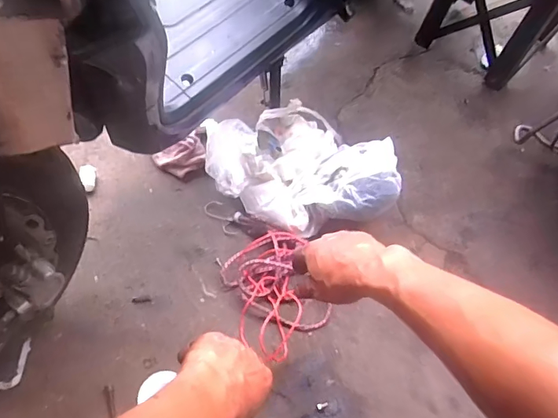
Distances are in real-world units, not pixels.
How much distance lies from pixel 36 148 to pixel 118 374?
417 millimetres

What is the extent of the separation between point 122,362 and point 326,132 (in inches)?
19.56

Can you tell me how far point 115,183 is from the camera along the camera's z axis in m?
0.80

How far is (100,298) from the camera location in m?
0.67

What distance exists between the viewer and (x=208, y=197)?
0.79m

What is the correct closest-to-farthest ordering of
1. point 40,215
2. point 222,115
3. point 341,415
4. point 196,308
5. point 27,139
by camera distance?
point 27,139, point 40,215, point 341,415, point 196,308, point 222,115

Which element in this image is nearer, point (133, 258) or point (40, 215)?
point (40, 215)

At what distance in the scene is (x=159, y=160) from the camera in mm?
818

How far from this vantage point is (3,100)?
248mm

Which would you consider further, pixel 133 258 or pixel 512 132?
pixel 512 132

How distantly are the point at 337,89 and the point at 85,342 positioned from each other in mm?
654

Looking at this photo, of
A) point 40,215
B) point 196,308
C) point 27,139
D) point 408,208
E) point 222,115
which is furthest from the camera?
point 222,115

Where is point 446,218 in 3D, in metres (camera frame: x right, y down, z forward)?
(0.283, 0.016, 0.803)

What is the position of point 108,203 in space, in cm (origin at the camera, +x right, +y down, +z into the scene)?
(-28.2, -1.0, 76.9)

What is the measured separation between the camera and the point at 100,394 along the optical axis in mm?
593

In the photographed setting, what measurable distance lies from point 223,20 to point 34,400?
1.790 feet

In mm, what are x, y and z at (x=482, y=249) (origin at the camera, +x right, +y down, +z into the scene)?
(324, 64, 760)

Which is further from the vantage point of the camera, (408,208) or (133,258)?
(408,208)

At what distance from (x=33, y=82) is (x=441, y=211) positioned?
0.70m

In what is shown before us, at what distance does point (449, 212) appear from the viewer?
81.2cm

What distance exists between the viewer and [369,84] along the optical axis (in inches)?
38.53

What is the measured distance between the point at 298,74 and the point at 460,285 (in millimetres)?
714

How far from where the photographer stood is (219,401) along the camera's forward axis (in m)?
0.34
